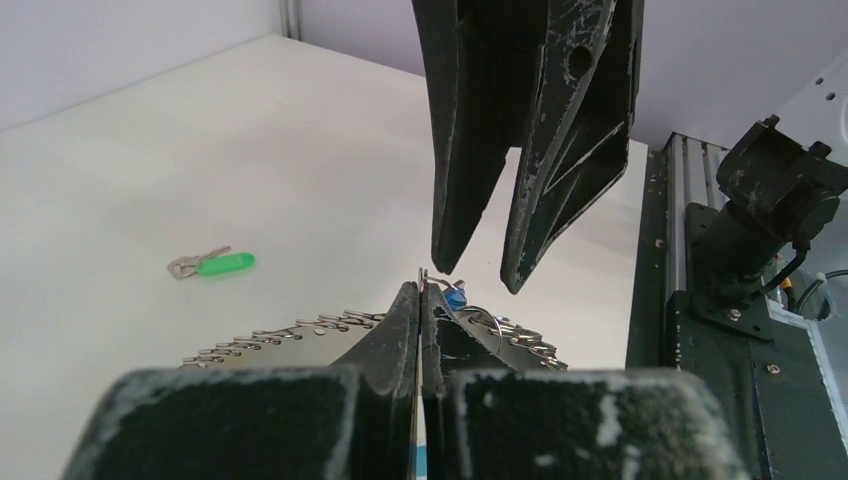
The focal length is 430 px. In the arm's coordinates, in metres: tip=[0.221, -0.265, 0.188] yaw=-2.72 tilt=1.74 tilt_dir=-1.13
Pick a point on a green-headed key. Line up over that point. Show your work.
Green-headed key: at (223, 264)
Where the gripper would land: below the picture
Offset right in the picture ≈ -0.158 m
Offset up in the picture ≈ 0.172 m
Picture right, in the arm's axes = (cos(yaw), sin(yaw)) = (cos(-2.72), sin(-2.72)) = (-0.912, -0.409)
Picture up, in the arm's axes = (-sin(yaw), cos(yaw)) = (0.409, -0.912)
Move = offset right × picture right + offset up × picture up = -0.158 × (-0.912, -0.409) + 0.172 × (0.409, -0.912) = (0.214, -0.092) m
Goal = tip + move = (0.221, -0.265) + (0.214, -0.092) = (0.435, -0.357) m
Distance to move = √(0.214² + (-0.092)²) = 0.233 m
Lined up before the move (within 0.02 m)? 0.233 ≥ 0.02, so no
